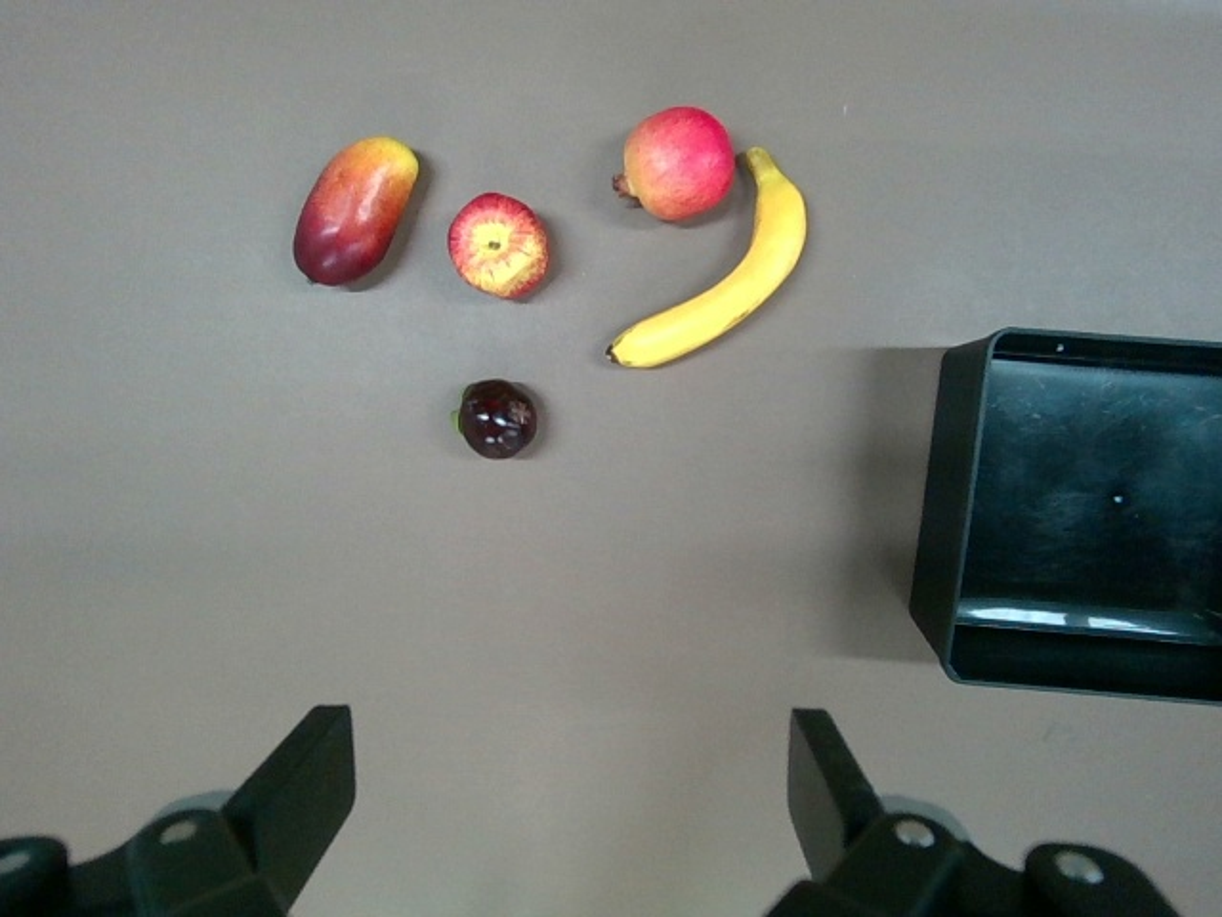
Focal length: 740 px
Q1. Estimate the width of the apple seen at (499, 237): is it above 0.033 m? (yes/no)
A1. Yes

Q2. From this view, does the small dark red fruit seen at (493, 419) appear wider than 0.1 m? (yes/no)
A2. No

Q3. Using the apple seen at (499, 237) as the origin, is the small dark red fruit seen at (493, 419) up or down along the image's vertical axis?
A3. Down

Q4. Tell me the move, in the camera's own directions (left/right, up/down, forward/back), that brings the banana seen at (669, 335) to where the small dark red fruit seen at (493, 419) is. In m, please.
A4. 0.130 m left, 0.062 m down, 0.001 m back

